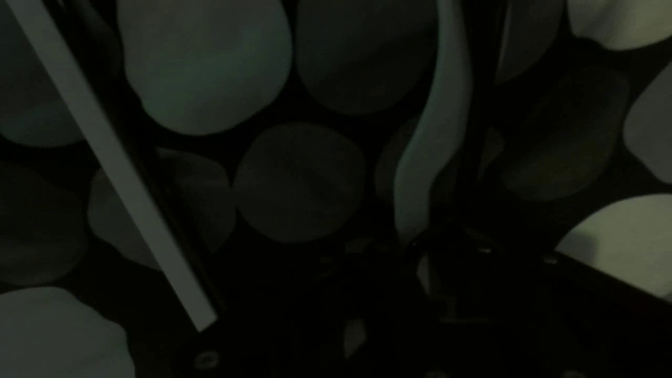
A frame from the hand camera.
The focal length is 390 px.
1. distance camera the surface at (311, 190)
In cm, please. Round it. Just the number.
15
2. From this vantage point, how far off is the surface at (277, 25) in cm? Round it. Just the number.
13
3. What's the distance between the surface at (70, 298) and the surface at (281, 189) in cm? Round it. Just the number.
10
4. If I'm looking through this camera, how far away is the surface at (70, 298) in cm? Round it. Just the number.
16
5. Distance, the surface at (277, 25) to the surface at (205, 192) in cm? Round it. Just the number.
7
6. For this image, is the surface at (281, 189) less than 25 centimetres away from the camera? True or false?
true
